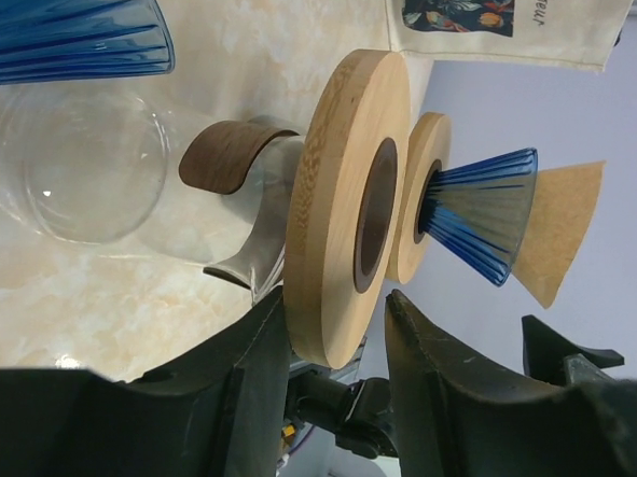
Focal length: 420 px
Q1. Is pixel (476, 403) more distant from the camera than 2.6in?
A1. Nope

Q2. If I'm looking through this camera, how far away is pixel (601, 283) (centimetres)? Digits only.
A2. 71.6

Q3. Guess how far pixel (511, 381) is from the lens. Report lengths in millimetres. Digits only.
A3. 67

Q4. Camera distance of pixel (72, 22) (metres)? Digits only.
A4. 0.124

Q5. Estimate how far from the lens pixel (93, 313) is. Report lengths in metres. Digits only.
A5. 0.238

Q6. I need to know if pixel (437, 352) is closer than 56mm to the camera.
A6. Nope

